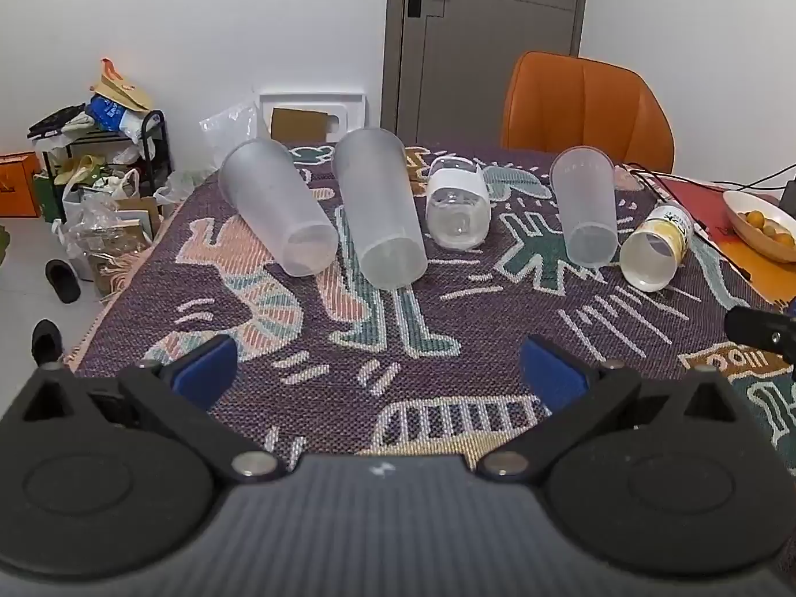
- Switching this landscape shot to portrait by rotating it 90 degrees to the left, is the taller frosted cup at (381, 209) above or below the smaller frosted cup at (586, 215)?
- below
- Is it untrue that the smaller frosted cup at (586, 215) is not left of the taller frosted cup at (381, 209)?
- no
